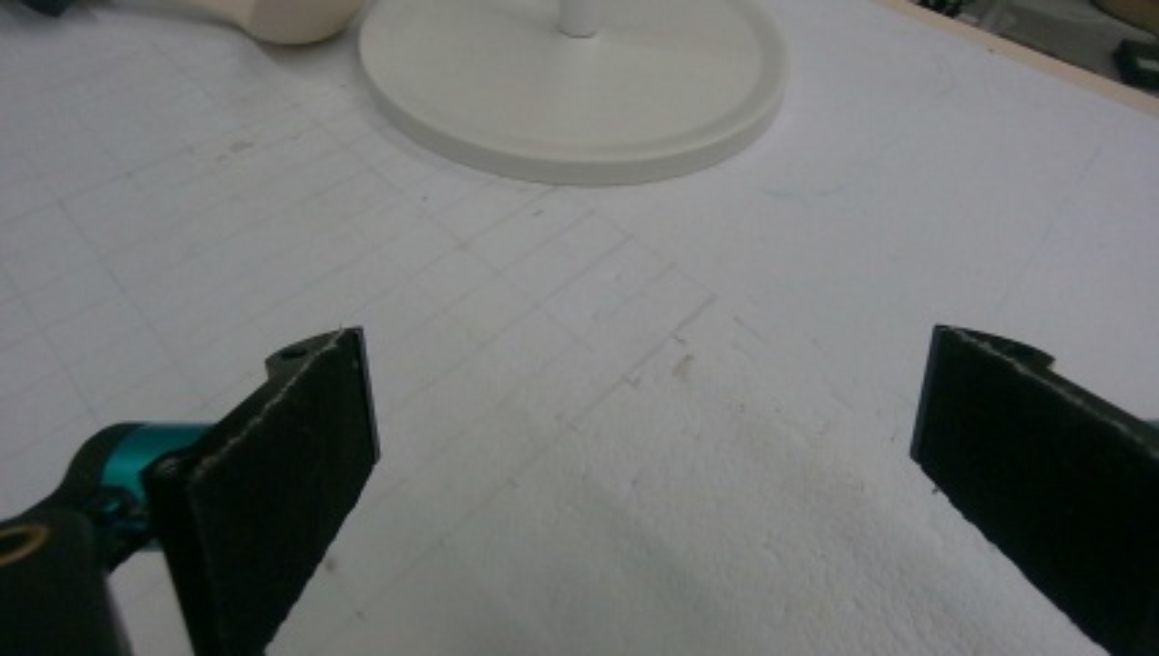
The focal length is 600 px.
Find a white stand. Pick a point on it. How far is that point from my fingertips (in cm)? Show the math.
Where the fingertips would meet: pixel (626, 362), depth ≈ 11.2 cm
White stand: pixel (624, 105), depth ≈ 25.1 cm
Forward = object depth - fingertip depth = 25.1 - 11.2 = 13.9 cm
Right of the fingertips ≈ 1.0 cm
Down from the fingertips ≈ -10.0 cm
Straight-line distance = √(forward² + right² + down²) = √(13.9² + 1.0² + (-10.0)²) = 17.2 cm
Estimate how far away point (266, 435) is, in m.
0.07
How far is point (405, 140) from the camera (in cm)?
24.8
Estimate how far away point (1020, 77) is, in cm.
30.5
